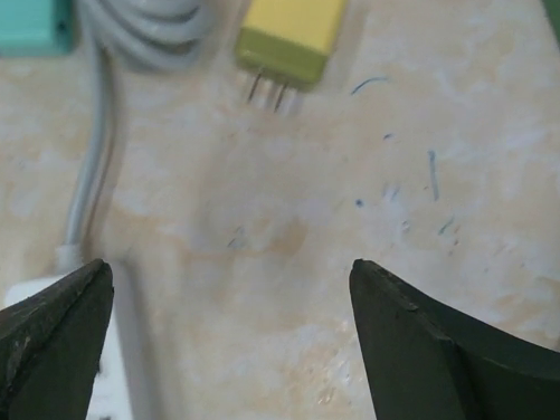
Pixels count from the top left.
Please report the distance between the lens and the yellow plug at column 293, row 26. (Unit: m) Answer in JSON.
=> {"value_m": 0.210}
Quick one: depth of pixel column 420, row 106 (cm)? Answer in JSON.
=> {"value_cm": 24.1}
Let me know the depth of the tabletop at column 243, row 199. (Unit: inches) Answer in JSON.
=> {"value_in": 9.4}
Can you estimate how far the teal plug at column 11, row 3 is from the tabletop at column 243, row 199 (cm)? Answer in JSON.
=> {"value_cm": 13.6}
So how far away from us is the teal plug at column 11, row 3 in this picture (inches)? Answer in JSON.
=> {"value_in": 8.0}
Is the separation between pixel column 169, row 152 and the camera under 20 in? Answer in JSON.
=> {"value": true}
